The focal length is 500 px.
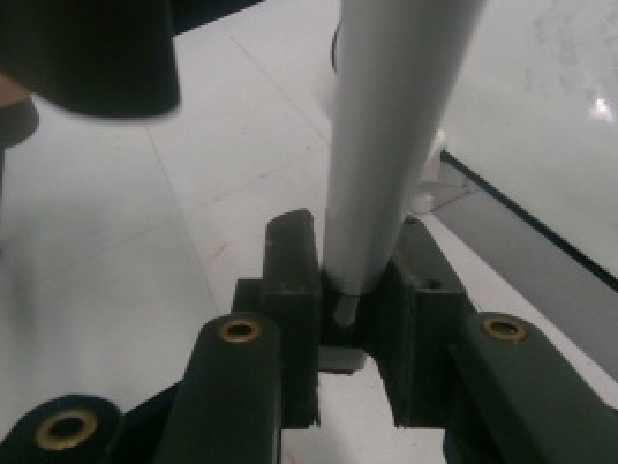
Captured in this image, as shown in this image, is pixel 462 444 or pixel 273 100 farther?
pixel 273 100

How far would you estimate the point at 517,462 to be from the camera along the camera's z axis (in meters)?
0.053

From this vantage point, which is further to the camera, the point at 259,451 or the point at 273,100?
the point at 273,100

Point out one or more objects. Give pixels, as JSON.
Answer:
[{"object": "slim white marker", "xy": [397, 95]}]

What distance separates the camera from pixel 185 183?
0.954 ft

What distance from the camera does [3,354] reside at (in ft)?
0.757

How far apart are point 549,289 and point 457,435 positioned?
0.448 feet

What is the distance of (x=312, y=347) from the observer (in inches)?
2.97

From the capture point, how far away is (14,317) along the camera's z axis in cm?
24.6

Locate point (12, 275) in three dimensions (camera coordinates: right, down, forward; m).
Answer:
(-0.161, 0.024, 0.267)

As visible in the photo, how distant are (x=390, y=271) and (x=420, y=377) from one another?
0.017 meters

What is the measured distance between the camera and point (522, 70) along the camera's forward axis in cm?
19.2

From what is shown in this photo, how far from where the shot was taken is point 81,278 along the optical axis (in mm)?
254

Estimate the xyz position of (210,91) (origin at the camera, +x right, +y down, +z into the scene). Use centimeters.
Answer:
(-7.1, -10.2, 36.1)

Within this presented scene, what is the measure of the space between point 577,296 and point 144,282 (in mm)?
188

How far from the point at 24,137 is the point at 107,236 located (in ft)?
0.387

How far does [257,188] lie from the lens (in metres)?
0.273

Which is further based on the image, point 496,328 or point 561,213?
point 561,213
